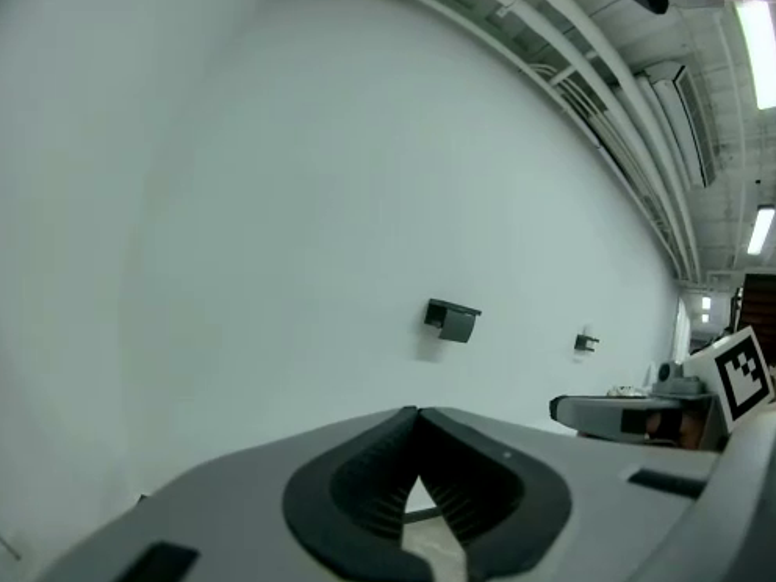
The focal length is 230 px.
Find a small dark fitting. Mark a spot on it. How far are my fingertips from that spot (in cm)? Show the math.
Where the fingertips would meet: at (432, 402), depth ~ 11.0 cm
Small dark fitting: at (451, 318), depth ~ 82.2 cm
Ahead = object depth - fingertip depth = 82.2 - 11.0 = 71.2 cm
Right of the fingertips ~ 11.5 cm
Down from the fingertips ~ 3.3 cm
Total distance = sqrt(ahead**2 + right**2 + down**2) = sqrt(71.2**2 + 11.5**2 + 3.3**2) = 72.2 cm
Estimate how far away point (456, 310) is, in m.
0.829
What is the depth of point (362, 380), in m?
0.798
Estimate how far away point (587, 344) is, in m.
1.401
